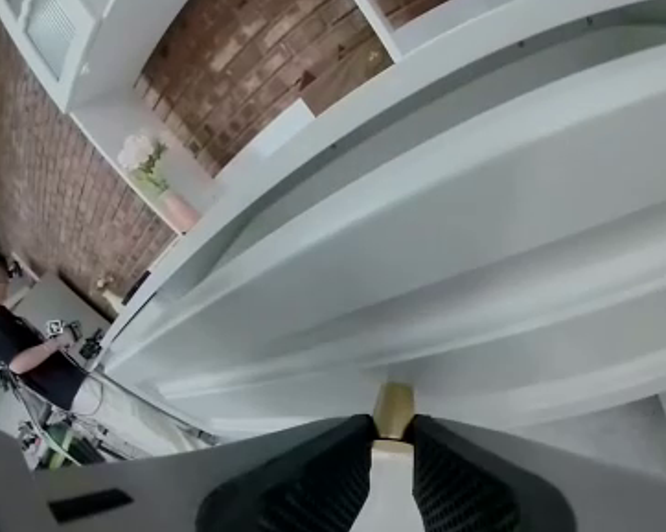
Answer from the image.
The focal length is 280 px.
What is the distance between the camera and point (183,94)?
=> Around 82.3 cm
For this image, is the camera closer to point (188,188) or not, when compared with point (438,512)? Answer yes or no.
=> No
Quick sanity check: point (416,39) more than 38 cm out from the camera? Answer yes or no.
=> Yes
What distance is point (137,214) from the camera at?
=> Around 126.5 cm
